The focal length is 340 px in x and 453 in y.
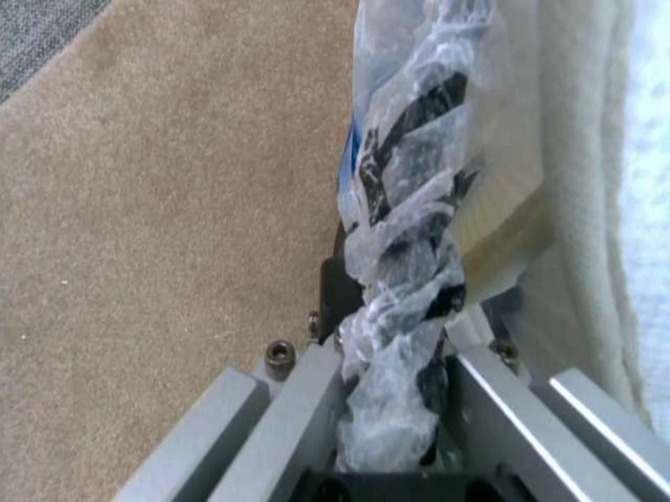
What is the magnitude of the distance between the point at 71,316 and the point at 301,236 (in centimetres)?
23.4

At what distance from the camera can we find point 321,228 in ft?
1.192

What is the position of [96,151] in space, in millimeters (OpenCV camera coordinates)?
(-249, -81, 354)

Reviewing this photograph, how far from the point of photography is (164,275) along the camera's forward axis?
1.126ft

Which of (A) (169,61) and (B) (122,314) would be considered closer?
(B) (122,314)

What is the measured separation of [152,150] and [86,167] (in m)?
0.068

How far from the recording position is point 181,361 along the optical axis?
334 mm

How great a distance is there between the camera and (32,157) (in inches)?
13.77

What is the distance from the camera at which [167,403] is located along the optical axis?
0.328 meters

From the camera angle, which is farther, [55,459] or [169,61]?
[169,61]

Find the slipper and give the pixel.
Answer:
(599,209)

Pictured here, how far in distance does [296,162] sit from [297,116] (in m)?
0.040

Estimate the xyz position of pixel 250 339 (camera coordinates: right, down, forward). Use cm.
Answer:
(-8.4, 6.5, 34.3)

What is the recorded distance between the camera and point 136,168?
35.4 cm

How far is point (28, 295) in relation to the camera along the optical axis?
0.332m

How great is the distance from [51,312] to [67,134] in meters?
0.139

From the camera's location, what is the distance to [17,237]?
33.9 cm
